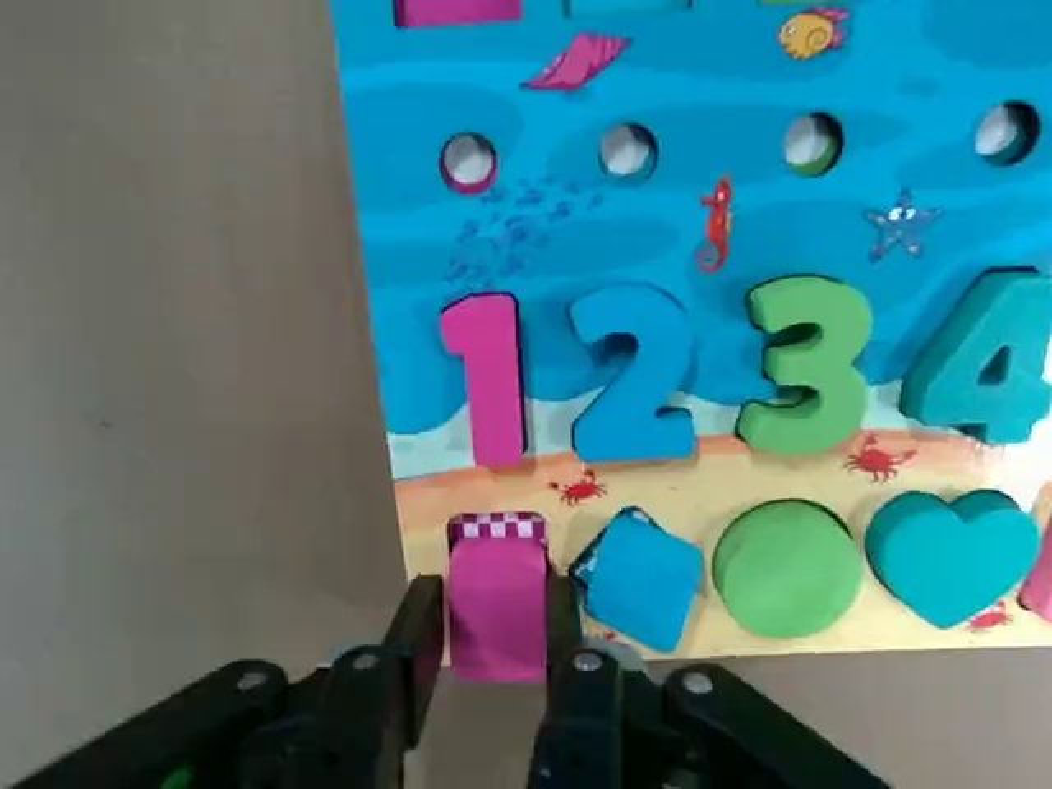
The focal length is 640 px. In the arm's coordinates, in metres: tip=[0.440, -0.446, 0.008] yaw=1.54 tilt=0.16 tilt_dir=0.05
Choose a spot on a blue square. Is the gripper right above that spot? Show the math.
Blue square: pixel (645, 577)
Going straight down, the gripper lands at: (495, 610)
Offset right in the picture ≈ 0.036 m
Offset up in the picture ≈ 0.008 m
Picture right, in the arm's axes = (cos(yaw), sin(yaw)) = (cos(1.54), sin(1.54)) = (0.031, 1.000)
Picture up, in the arm's axes = (-sin(yaw), cos(yaw)) = (-1.000, 0.031)
Move = offset right · picture right + offset up · picture up = 0.036 · (0.031, 1.000) + 0.008 · (-1.000, 0.031) = (-0.007, 0.036) m
Goal = tip + move = (0.440, -0.446) + (-0.007, 0.036) = (0.433, -0.410) m
Length of the move = √((-0.007)² + 0.036²) = 0.037 m
Lined up (within 0.02 m)? 0.037 ≥ 0.02, so no
